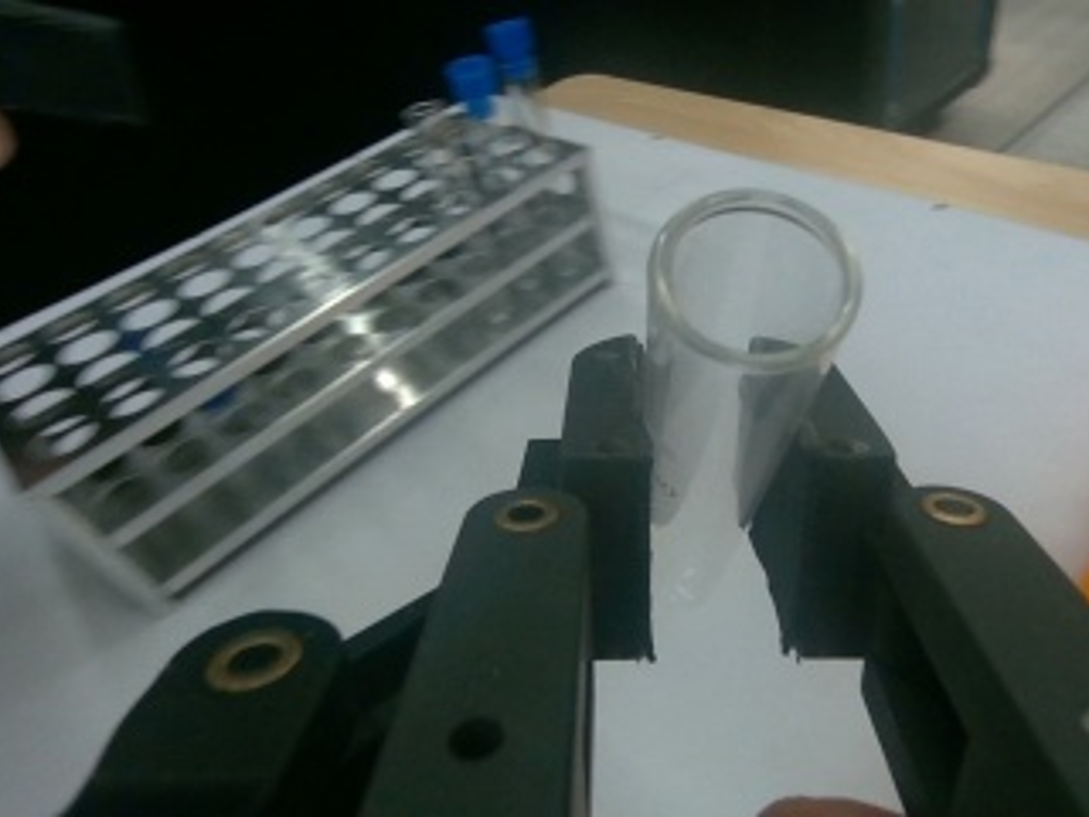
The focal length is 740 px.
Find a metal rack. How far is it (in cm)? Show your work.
Location: (294, 321)
Edge pixels: (31, 496), (597, 213)
Size in pixels = √((597 - 31)² + (496 - 213)²) = 633 px
Physical size ≈ 24.0 cm
Distance = focal length × physical size / size in pixels = 740 × 24.0 / 633 = 28.1 cm
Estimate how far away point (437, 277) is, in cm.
32.1
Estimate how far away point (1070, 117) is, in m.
1.831
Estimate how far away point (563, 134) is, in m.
0.522
